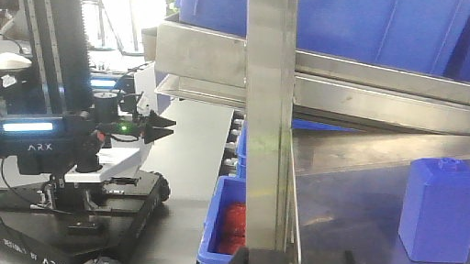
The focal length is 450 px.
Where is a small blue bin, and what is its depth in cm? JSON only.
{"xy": [402, 20], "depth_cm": 71.3}
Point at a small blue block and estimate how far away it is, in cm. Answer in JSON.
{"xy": [443, 198], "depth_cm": 33.8}
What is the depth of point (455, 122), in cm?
66.7
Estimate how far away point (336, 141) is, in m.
0.61
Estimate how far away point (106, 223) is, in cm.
145.6
